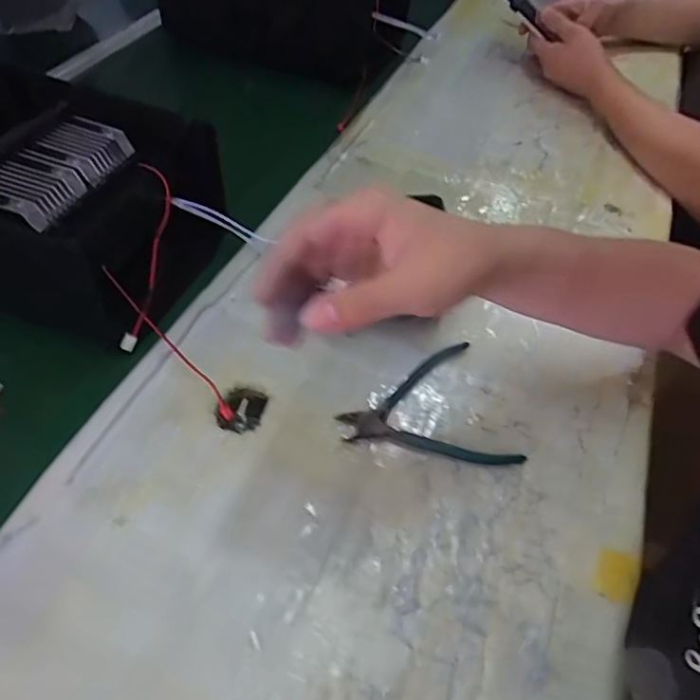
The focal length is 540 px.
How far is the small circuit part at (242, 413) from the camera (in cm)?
44.4
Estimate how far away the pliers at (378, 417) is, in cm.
44.9
